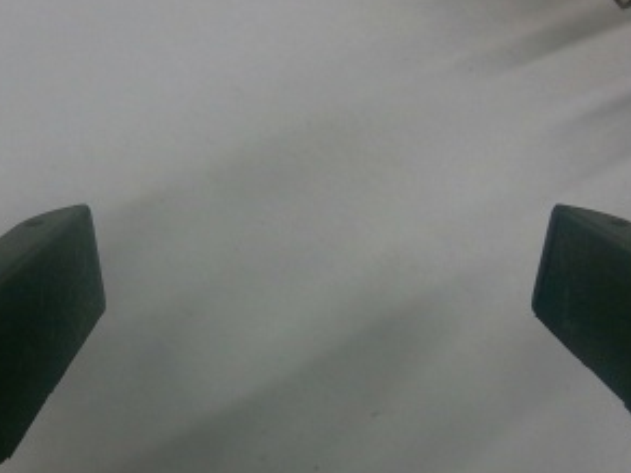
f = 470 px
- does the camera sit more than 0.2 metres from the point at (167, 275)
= No.
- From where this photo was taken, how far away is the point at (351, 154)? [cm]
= 14
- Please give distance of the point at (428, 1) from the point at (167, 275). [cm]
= 13
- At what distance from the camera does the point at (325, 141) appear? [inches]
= 5
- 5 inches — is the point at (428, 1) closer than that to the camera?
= No.
